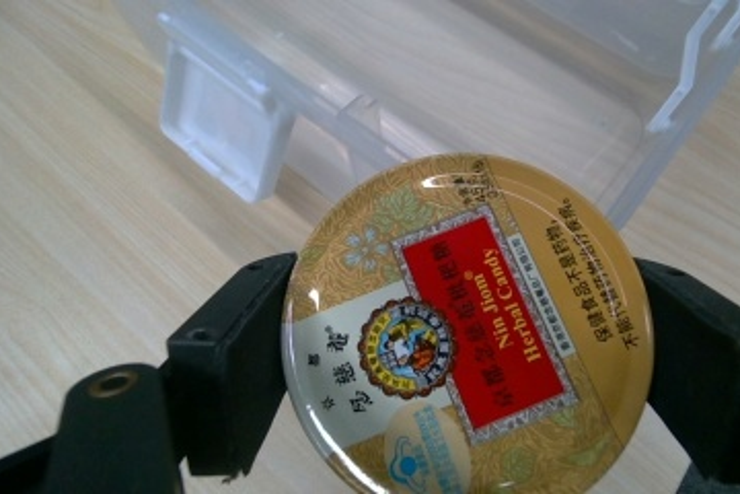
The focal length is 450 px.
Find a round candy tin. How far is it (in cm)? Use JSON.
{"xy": [469, 332], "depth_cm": 7.1}
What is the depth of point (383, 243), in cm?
7.5
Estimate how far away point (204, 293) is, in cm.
23.9
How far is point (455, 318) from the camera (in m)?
0.072
